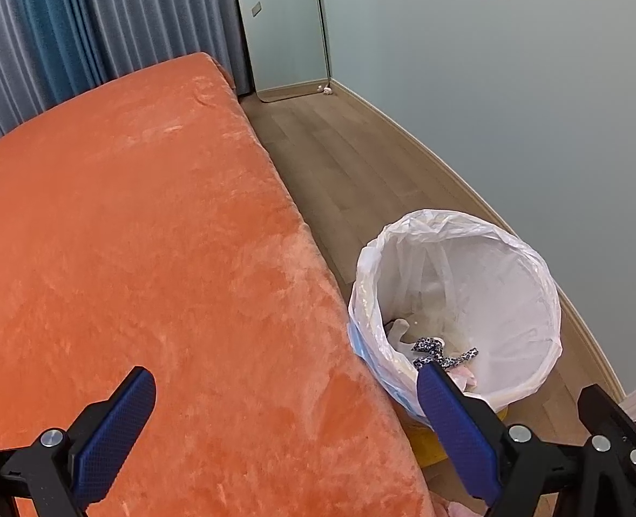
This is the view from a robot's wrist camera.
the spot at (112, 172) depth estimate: 0.579 m
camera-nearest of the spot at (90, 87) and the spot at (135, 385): The spot at (135, 385)
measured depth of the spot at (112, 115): 0.806 m
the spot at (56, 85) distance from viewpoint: 1.278 m
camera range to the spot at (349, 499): 0.228 m
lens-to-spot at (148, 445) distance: 0.254 m
